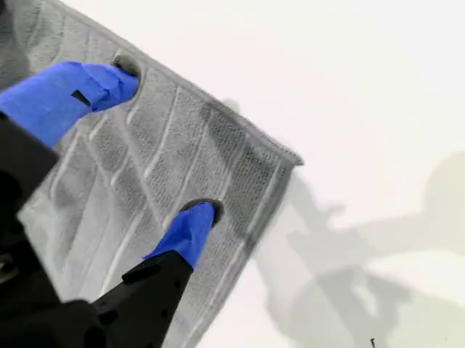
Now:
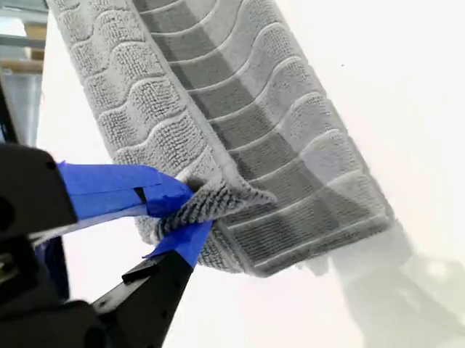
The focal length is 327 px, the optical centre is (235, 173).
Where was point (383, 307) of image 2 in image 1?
out of view
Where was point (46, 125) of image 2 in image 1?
out of view
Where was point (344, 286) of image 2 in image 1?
out of view
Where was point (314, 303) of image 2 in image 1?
out of view
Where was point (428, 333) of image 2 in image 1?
out of view
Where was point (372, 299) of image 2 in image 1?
out of view
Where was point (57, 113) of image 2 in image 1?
out of view
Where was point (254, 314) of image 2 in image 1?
out of view
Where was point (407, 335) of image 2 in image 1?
out of view
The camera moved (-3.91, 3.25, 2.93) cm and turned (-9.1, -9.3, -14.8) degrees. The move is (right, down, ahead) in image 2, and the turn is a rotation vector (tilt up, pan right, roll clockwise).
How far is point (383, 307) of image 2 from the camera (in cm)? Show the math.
In image 1: out of view, so can't triangulate
Depth by eye ≈ 16.5 cm
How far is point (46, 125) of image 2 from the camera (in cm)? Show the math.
In image 1: out of view, so can't triangulate
Depth by eye ≈ 50.6 cm
